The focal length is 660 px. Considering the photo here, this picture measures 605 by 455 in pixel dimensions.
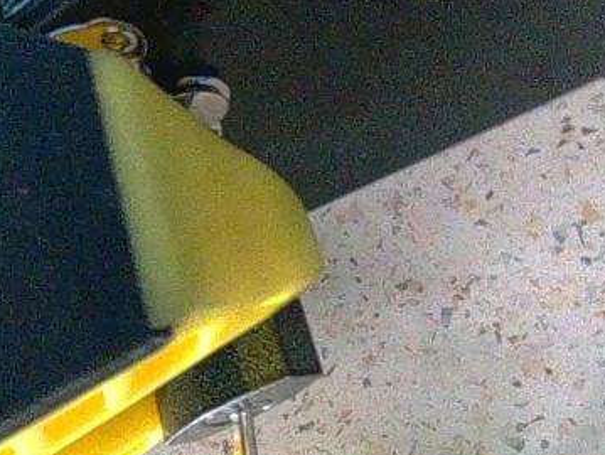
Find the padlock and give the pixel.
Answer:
(273,349)

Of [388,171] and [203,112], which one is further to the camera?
[388,171]

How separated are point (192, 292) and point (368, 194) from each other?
97 mm

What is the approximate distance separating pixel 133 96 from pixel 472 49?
0.069m

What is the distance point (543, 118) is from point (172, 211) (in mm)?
100

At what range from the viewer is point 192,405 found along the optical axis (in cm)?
9.1

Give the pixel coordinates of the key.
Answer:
[250, 447]

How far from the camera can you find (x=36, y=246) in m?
0.060

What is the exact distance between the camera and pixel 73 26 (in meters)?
0.093

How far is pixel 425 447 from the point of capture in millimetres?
133

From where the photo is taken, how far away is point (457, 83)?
0.127m

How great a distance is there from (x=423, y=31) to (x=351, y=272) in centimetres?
6.1

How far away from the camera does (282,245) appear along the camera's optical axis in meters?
0.084

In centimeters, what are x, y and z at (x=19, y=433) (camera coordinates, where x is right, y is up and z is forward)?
(-2.5, -1.9, 5.7)

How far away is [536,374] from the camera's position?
0.128 metres

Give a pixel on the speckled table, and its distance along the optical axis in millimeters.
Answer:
(602, 299), 127 millimeters

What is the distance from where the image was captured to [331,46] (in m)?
0.108

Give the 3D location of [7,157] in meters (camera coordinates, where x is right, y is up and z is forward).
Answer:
(-0.028, 0.007, 0.062)

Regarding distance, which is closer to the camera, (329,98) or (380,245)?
(329,98)

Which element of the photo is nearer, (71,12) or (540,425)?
(71,12)
